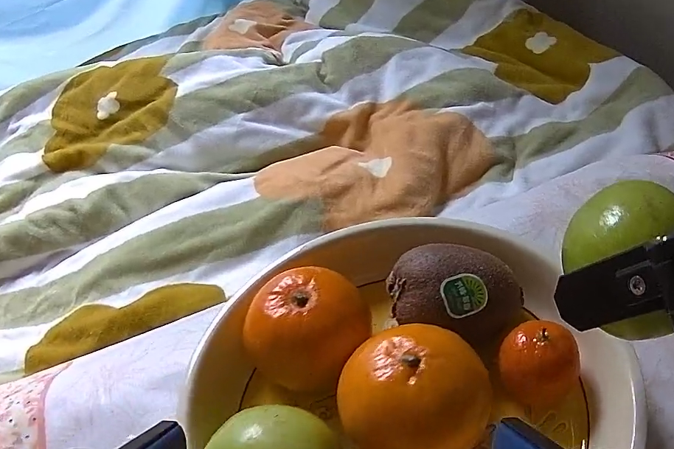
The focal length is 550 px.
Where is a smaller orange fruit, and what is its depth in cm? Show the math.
Position in the image: (308, 318)
Edges: (268, 378), (340, 274)
Size in pixels = sqrt((340 - 268)^2 + (378 - 274)^2) = 126 px
Physical size ≈ 5.6 cm
Depth = focal length * physical size / size in pixels = 550 * 5.6 / 126 = 24.4 cm
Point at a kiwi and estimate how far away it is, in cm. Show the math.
Position in the image: (459, 288)
Edges: (391, 272), (521, 310)
Size in pixels = sqrt((521 - 391)^2 + (310 - 272)^2) = 135 px
Physical size ≈ 6.2 cm
Depth = focal length * physical size / size in pixels = 550 * 6.2 / 135 = 25.3 cm
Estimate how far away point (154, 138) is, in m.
0.727
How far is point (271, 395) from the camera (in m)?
0.258
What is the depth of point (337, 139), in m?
0.693
